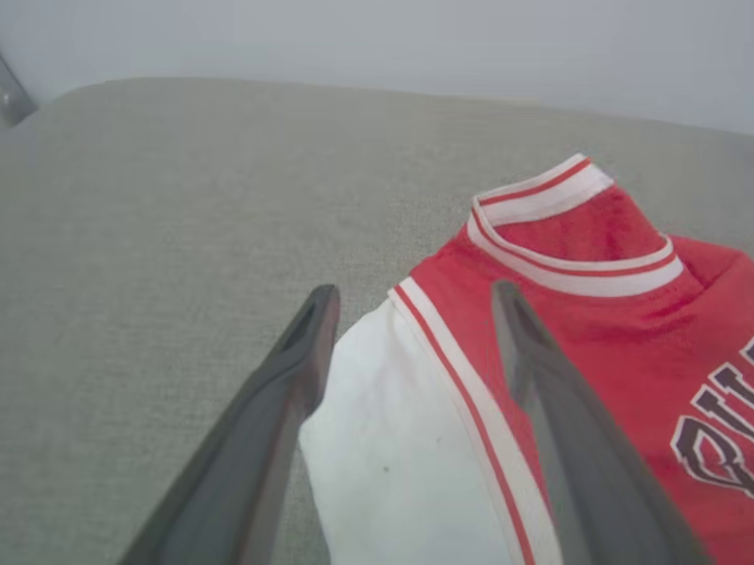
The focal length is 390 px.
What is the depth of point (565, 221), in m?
0.203
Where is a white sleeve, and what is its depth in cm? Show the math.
Location: (406, 508)
Edges: (313, 493), (464, 425)
Apparent size = sqrt((464 - 313)**2 + (493 - 425)**2) = 166 px
Actual size ~ 7.5 cm
Depth = focal length * actual size / apparent size = 390 * 7.5 / 166 = 17.6 cm
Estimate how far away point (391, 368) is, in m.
0.206
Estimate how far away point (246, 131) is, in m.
0.333
